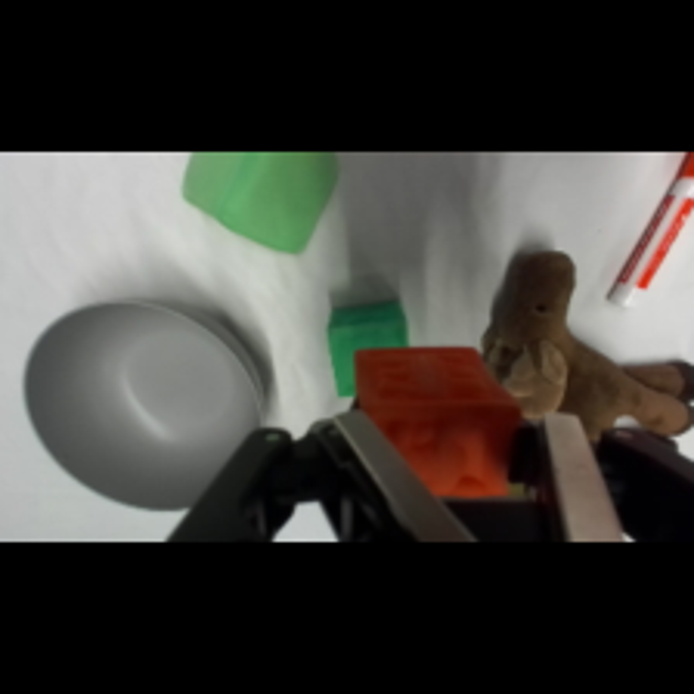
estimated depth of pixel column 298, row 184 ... 252 mm
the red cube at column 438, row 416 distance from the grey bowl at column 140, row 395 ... 309 mm
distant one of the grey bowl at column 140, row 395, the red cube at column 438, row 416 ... the grey bowl
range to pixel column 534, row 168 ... 270 mm
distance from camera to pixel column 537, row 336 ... 263 mm
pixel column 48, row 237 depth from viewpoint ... 299 mm
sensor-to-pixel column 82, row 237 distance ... 298 mm
